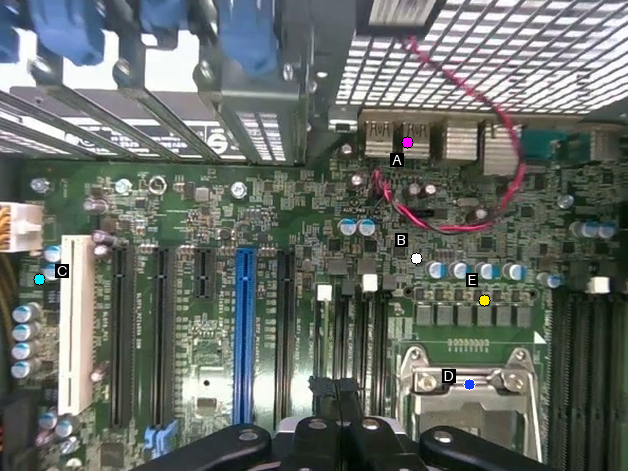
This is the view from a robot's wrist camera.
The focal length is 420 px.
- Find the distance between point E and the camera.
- 8.7 inches.
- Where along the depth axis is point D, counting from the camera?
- 8.4 inches.
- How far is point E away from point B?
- 1.7 inches.
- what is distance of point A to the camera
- 8.0 inches.
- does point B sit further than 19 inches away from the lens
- No.
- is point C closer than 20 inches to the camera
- Yes.
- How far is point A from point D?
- 5.1 inches.
